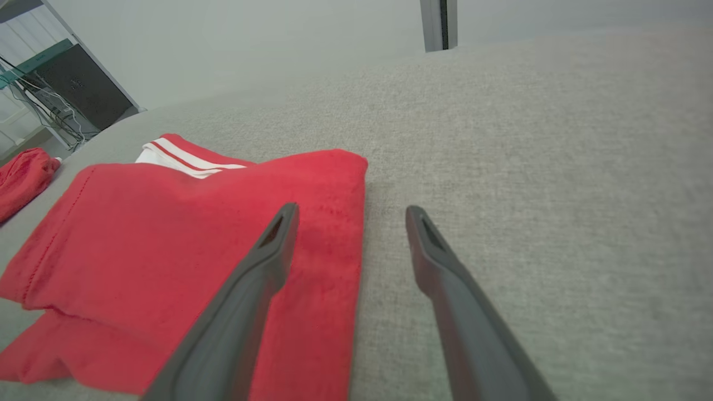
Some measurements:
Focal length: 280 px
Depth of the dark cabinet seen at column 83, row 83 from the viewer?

Approx. 153.9 cm

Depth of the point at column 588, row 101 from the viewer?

Approx. 16.7 cm

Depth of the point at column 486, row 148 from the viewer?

Approx. 16.2 cm

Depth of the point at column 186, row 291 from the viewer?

Approx. 13.0 cm

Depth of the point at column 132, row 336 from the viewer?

Approx. 13.1 cm

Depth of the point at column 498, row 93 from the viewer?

Approx. 19.8 cm

